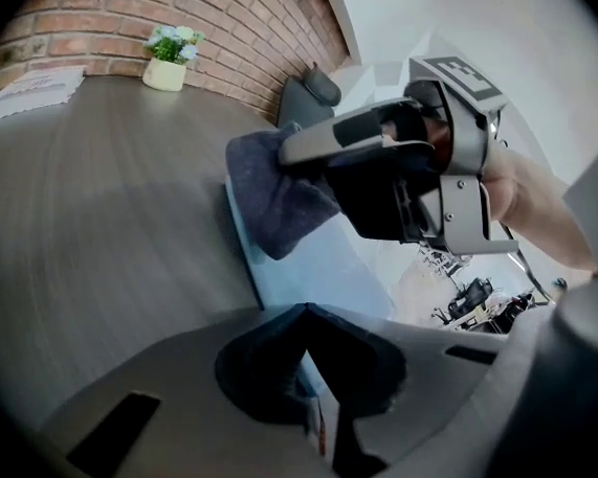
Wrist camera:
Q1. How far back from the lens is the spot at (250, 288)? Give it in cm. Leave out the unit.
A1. 11.4

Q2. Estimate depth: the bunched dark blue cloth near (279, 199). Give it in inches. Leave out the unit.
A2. 4.7

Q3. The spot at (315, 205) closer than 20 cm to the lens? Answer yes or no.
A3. Yes

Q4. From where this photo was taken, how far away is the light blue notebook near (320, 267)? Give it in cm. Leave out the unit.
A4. 14.9

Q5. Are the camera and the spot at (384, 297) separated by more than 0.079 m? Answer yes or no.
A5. Yes

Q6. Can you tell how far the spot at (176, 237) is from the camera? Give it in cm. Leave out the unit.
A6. 10.1

